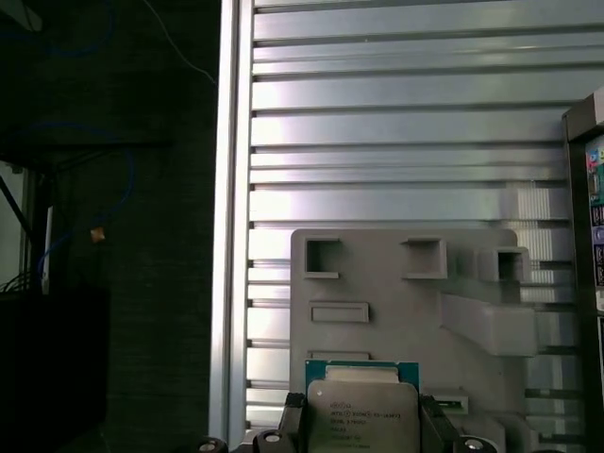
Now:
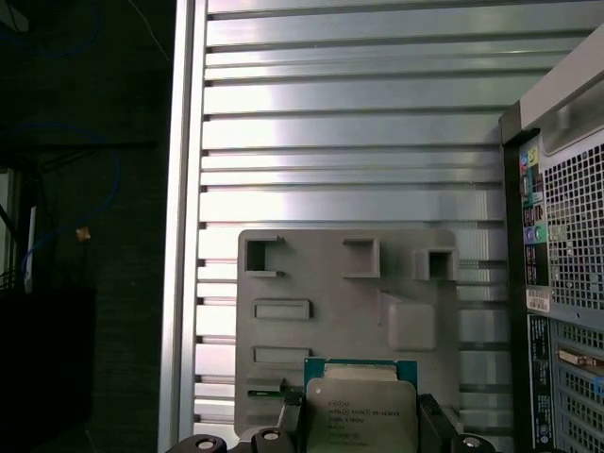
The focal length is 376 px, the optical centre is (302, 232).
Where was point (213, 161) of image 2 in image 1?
[262, 159]
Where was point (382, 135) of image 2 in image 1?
[439, 132]
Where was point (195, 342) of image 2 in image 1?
[246, 345]
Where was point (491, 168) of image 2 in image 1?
[554, 165]
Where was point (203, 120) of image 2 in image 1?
[251, 116]
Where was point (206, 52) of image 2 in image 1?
[253, 46]
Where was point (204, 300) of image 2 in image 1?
[254, 302]
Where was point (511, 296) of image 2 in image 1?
[578, 298]
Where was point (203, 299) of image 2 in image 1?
[253, 301]
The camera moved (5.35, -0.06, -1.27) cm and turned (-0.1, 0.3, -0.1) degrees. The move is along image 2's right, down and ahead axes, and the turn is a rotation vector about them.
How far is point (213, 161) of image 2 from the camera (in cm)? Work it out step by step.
Match in image 1: (262, 159)
Lens distortion: small
Without the rotation = (262, 159) rotated by (0.1, -0.3, 0.1) degrees = (260, 158)
Shift in x = 260 - 213 = 47 px
Pixels from centre = 260 - 302 = -42 px
Depth = (focal length * move right - pixels from centre * move ahead) / shift = (376 * 5.35 - (-42) * (-1.27)) / 47 = (2011.6 - 53.34) / 47 = 1958.26 / 47 = 41.7 cm
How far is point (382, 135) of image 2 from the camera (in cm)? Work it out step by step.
Match in image 1: (439, 132)
Lens distortion: small
Without the rotation = (439, 132) rotated by (0.1, -0.3, 0.1) degrees = (437, 132)
Shift in x = 437 - 382 = 55 px
Pixels from centre = 437 - 302 = 135 px
Depth = (focal length * move right - pixels from centre * move ahead) / shift = (376 * 5.35 - 135 * (-1.27)) / 55 = (2011.6 - (-171.45)) / 55 = 2183.05 / 55 = 39.7 cm
